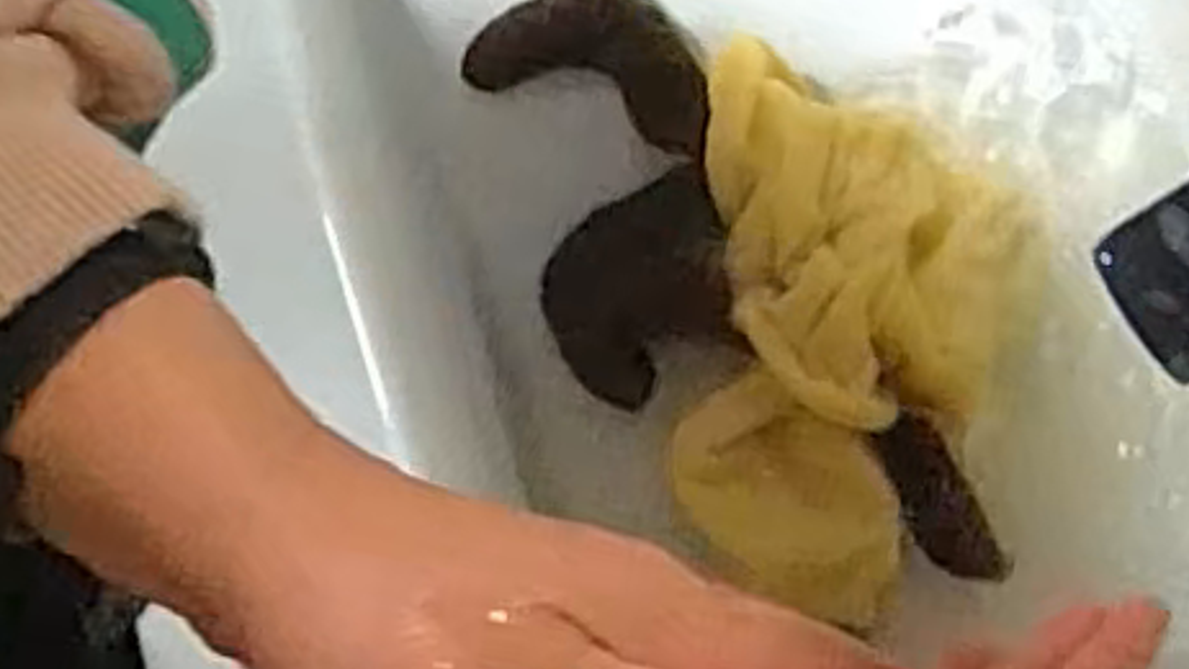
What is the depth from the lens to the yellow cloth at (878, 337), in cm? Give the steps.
Edge pixels: (886, 101), (836, 626)
Real size across the line of sight ≈ 17.3 cm
Apparent size = √((886 - 836)² + (626 - 101)²) = 527 px
Focal length ≈ 1530 px
Depth = focal length · real size / apparent size = 1530 · 17.3 / 527 = 50.2 cm
